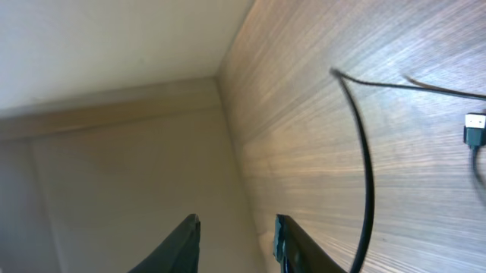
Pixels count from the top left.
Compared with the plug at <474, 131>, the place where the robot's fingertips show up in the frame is lower.
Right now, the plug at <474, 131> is 24.7 cm from the gripper tips.
